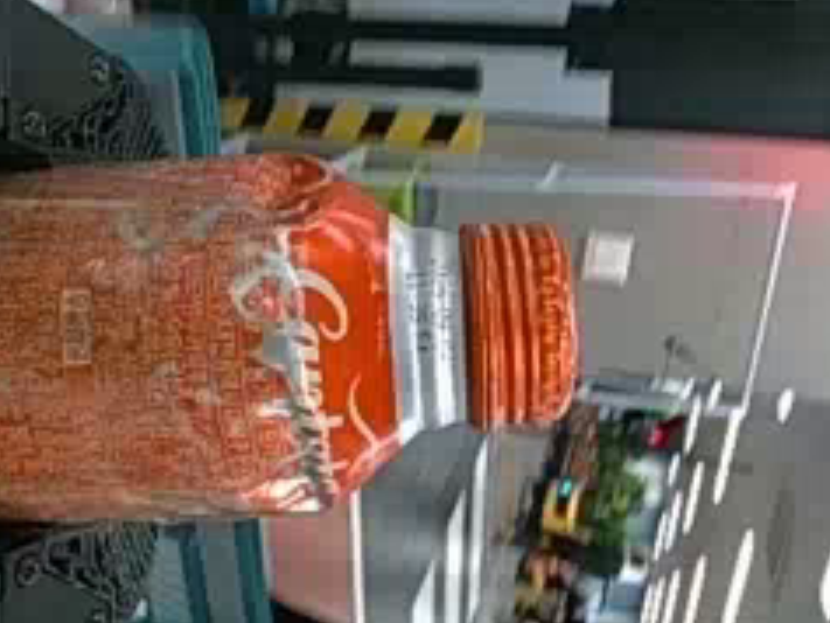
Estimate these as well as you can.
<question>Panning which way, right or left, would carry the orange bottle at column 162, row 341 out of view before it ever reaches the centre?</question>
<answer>right</answer>
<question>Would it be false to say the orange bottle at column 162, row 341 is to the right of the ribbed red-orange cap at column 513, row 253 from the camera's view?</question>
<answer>yes</answer>
